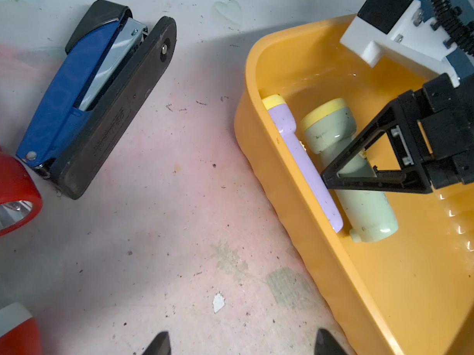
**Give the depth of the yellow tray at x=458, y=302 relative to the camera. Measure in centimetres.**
Depth: 28.6 cm.

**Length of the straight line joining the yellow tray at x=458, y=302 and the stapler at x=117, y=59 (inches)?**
About 15.9 in apart.

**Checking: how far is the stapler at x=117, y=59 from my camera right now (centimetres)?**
Around 20.0 cm.

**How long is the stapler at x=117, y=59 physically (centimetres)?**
I'd guess 13.7 cm.

